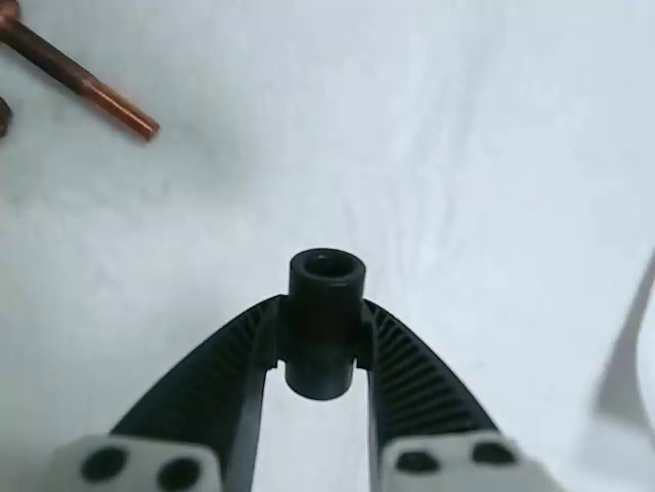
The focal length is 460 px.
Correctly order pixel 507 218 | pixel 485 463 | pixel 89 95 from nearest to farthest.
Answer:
1. pixel 485 463
2. pixel 89 95
3. pixel 507 218

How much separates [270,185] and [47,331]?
117 mm

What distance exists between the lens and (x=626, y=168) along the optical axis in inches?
7.60

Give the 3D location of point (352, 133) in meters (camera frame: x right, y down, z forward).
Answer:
(0.006, -0.046, 0.187)

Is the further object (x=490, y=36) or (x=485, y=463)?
(x=490, y=36)

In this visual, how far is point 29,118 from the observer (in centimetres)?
18.2

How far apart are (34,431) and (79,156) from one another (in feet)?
0.43

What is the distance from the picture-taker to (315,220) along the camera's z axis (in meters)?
0.20

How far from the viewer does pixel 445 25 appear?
0.586 ft

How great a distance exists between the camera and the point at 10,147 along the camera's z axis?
0.18 meters

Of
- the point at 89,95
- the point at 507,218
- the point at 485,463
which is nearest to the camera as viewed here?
the point at 485,463

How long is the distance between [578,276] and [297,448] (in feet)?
0.50

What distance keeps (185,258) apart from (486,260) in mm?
131

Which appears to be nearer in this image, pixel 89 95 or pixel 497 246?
pixel 89 95

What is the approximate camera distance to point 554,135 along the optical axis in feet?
0.62

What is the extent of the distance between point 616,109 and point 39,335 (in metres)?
0.26

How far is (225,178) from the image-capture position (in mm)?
191

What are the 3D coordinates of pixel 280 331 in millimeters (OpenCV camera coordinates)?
(-16, 24, 130)

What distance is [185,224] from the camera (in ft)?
0.64

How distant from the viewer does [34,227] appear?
191mm

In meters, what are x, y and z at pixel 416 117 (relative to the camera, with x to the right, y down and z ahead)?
(0.032, -0.052, 0.187)

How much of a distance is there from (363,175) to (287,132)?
0.04 meters

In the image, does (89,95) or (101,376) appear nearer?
(89,95)
